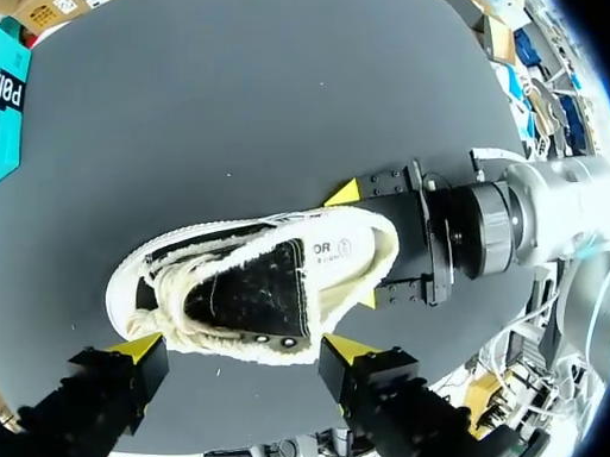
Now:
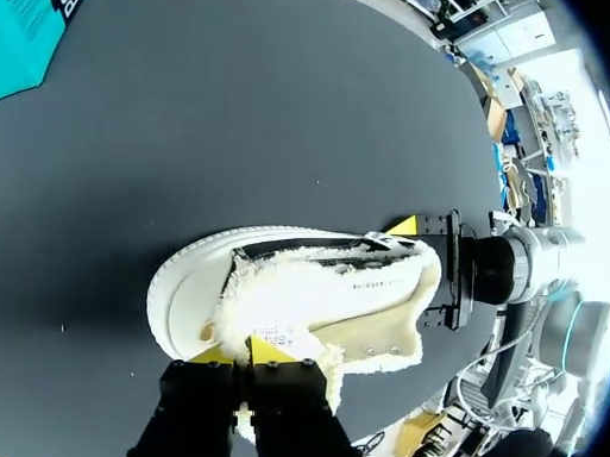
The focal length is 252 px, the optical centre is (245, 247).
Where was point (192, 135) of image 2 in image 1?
[117, 173]
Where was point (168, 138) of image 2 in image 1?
[103, 181]
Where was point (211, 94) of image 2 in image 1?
[124, 133]
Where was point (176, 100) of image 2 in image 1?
[102, 148]
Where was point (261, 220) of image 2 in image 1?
[179, 226]
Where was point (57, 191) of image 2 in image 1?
[50, 237]
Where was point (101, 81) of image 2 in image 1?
[55, 151]
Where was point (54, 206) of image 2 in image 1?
[50, 248]
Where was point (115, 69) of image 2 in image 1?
[61, 138]
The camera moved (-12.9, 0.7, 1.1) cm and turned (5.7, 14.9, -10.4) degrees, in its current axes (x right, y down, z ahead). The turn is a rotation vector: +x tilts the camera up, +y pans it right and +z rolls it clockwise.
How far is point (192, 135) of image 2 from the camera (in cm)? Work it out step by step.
Match in image 1: (117, 173)
Lens distortion: too large to triangulate
Depth ≈ 18.3 cm
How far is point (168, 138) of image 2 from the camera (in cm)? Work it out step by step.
Match in image 1: (103, 181)
Lens distortion: too large to triangulate
Depth ≈ 17.9 cm
